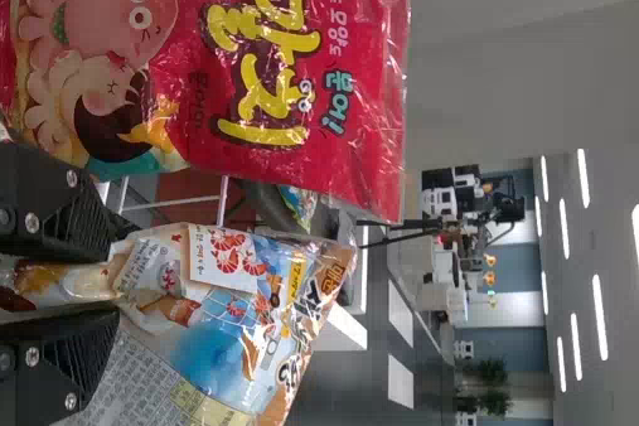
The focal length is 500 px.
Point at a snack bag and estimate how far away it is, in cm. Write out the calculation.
Pixel: (274, 85)
Edge pixels: (17, 90), (402, 104)
Span in pixels = sqrt((402 - 17)^2 + (104 - 90)^2) = 385 px
Physical span: about 19.7 cm
Depth = focal length * physical span / span in pixels = 500 * 19.7 / 385 = 25.6 cm
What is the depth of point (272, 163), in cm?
24.7
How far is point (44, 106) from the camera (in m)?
0.240
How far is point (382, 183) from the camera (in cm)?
26.1
